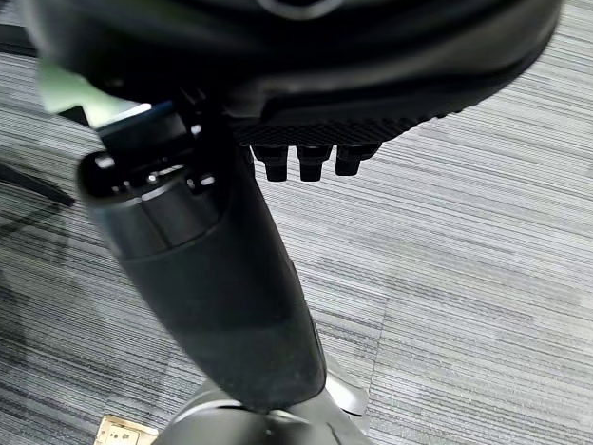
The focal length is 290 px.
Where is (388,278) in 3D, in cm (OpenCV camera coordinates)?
(19.8, 12.1, 62.1)

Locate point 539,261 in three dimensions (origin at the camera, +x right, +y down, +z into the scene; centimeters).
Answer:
(52.4, 8.4, 62.5)

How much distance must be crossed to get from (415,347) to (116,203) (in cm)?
64.8

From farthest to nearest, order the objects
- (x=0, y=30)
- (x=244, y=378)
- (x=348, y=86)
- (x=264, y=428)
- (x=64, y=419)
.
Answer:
(x=0, y=30), (x=64, y=419), (x=264, y=428), (x=244, y=378), (x=348, y=86)

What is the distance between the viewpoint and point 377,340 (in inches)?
22.88

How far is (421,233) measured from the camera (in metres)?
0.651

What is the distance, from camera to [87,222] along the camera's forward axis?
676 millimetres

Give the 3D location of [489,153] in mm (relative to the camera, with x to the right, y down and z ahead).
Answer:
(469, -167, 714)

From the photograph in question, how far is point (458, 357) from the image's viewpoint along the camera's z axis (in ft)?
1.864

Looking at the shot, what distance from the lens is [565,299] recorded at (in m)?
0.595

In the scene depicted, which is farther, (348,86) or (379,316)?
(379,316)

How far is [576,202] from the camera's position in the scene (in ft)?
2.189

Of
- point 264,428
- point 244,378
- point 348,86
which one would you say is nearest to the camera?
point 348,86

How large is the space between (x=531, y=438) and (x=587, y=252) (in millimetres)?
405

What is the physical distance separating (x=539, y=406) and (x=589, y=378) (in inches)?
4.70

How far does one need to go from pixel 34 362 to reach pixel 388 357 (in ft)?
2.390

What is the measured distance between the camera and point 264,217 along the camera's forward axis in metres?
0.062

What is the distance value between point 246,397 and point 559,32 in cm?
120.9

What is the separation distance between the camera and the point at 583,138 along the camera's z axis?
720 millimetres

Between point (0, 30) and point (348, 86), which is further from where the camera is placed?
point (0, 30)

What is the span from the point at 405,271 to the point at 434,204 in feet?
0.576

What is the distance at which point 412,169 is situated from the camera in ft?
2.302

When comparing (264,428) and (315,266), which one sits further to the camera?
(315,266)
